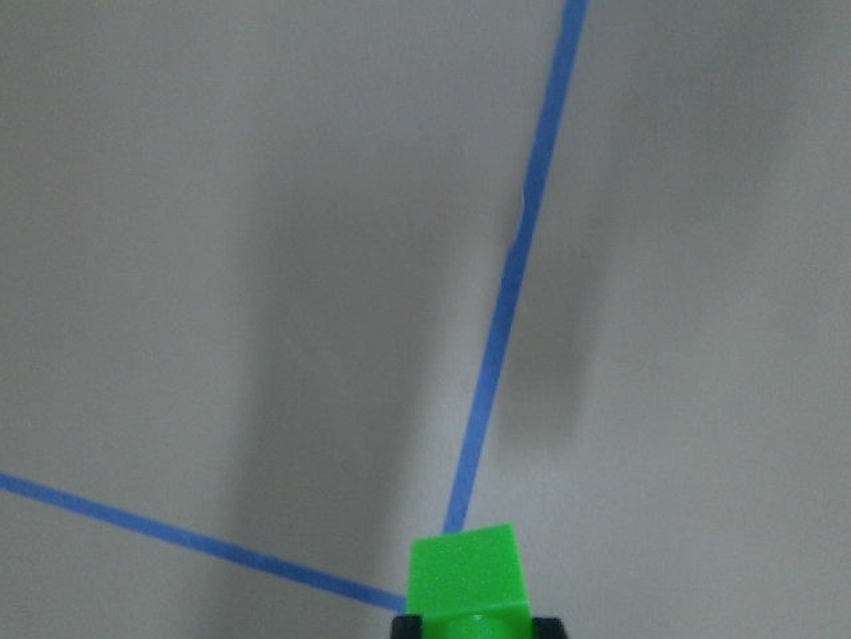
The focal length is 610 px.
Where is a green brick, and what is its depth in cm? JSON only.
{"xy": [466, 575], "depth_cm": 16.1}
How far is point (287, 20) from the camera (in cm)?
28.5
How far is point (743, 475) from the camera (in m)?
0.285
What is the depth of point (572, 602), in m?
0.306
